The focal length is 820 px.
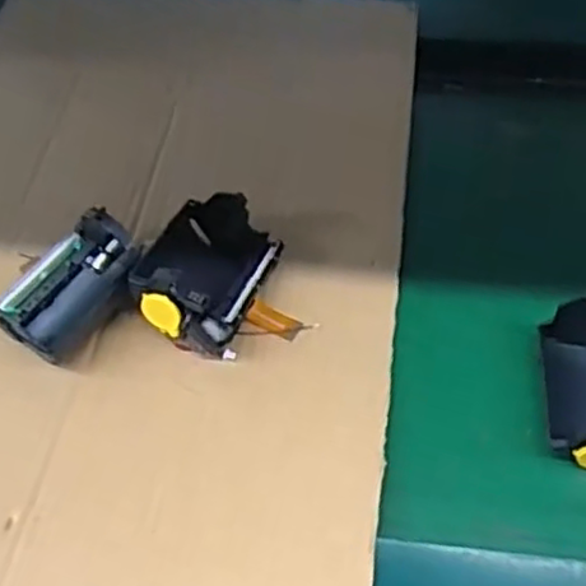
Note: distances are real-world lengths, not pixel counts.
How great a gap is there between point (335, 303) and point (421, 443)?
85 mm

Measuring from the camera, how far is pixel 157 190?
1.548 ft

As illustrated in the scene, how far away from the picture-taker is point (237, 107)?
0.516 m

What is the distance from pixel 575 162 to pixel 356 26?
176 millimetres

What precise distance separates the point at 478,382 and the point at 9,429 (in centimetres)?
21.9

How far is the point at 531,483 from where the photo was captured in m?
0.353

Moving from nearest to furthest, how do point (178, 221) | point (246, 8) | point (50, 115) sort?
1. point (178, 221)
2. point (50, 115)
3. point (246, 8)

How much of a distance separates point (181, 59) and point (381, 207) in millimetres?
180

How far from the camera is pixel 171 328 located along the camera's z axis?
390 mm

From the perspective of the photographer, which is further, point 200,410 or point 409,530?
point 200,410

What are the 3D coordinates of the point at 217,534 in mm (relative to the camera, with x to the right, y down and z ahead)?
(-31, 100, 348)

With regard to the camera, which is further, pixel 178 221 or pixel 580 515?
pixel 178 221

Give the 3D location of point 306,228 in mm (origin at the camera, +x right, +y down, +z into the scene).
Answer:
(7, -35, 445)

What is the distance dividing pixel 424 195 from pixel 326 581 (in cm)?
22.0

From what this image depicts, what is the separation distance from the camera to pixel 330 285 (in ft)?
1.377

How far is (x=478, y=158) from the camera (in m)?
0.476

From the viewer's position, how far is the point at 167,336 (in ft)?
1.296

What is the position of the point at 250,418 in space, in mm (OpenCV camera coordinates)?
(-20, 58, 384)

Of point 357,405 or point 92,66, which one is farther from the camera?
point 92,66

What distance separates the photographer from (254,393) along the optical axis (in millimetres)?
390

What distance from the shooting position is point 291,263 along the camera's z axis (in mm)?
426

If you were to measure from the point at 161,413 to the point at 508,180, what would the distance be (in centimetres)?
23.9

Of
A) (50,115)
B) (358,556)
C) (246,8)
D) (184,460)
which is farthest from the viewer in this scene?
(246,8)
